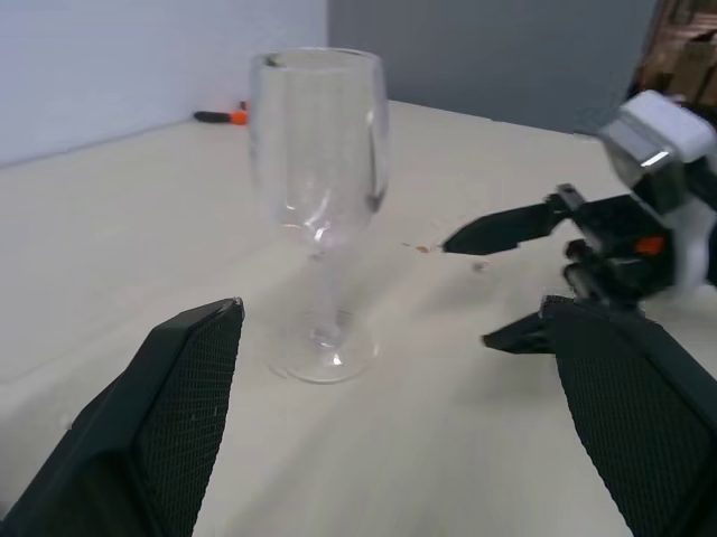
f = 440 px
(1) Measured from the camera, is the point at (301, 93) farther than the point at (664, 491)?
Solution: yes
(2) The point at (217, 308) — depth? Roughly is fine.
Solution: 0.09 m
(3) What distance separates the point at (173, 508) from the camera? Roughly is fine.
Solution: 0.07 m
